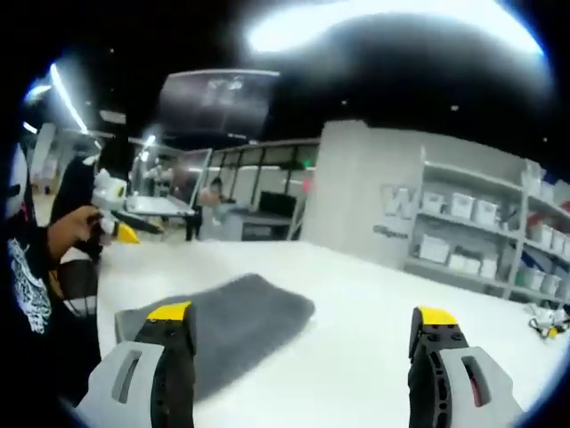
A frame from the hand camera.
Question: I need the actual distance from the spot at <399, 364> to the spot at <309, 183>, not the on-screen one.
Answer: 308 cm

Question: I need the actual distance from the spot at <410, 151> to the spot at <315, 374>, not the on-screen one.
Answer: 301 cm

Question: I need the actual distance from the spot at <456, 215> to the spot at <380, 168>, not the on-screen one.
Answer: 138 cm

Question: Which is at less depth: the spot at <456, 215> or the spot at <380, 168>?
Answer: the spot at <456, 215>

Question: Compute the depth of the spot at <315, 374> in camera coordinates.
Answer: 21 cm

Question: Can you tell if the spot at <410, 151> is closer to the camera than the spot at <399, 364>?
Answer: no

Question: Tell me how much more distant the spot at <309, 183> is than the spot at <386, 153>.
Answer: 63 cm

